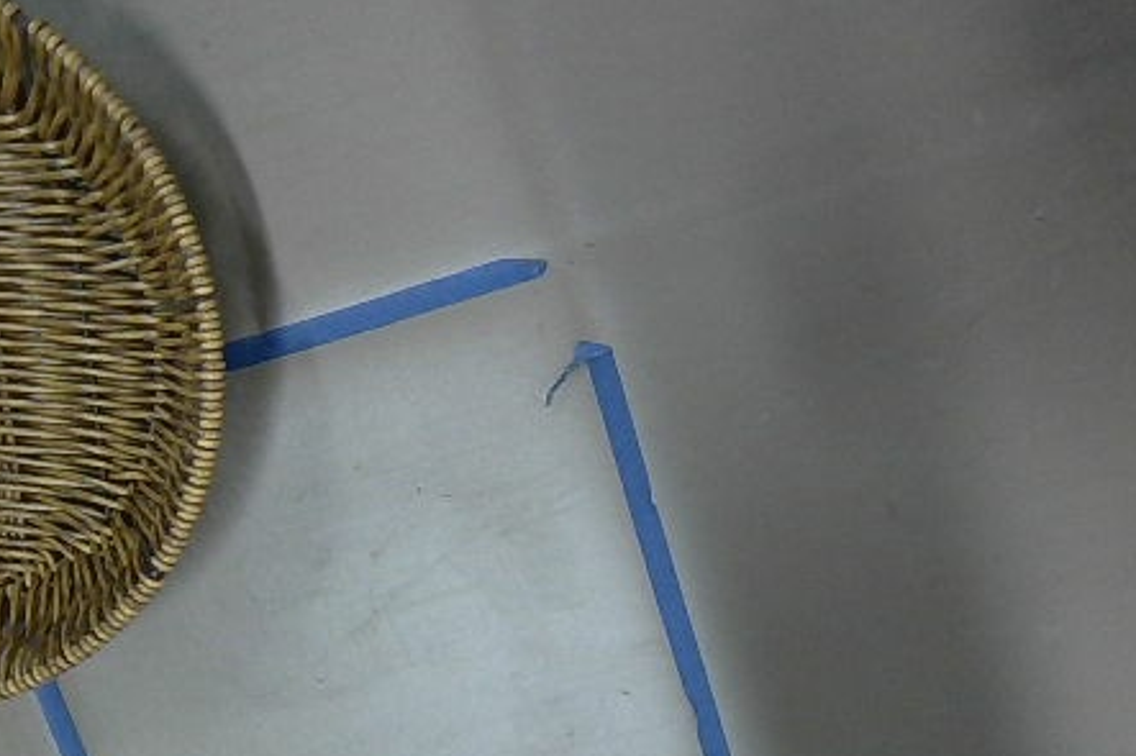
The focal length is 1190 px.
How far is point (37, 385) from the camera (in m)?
0.413
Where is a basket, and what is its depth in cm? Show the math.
Location: (26, 303)
Edges: (29, 19), (29, 685)
Span in pixels = 685 - 19 = 666 px
Real span ≈ 21.2 cm
Distance = focal length · real span / span in pixels = 1190 · 21.2 / 666 = 37.9 cm
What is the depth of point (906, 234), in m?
0.406
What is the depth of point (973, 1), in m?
0.392
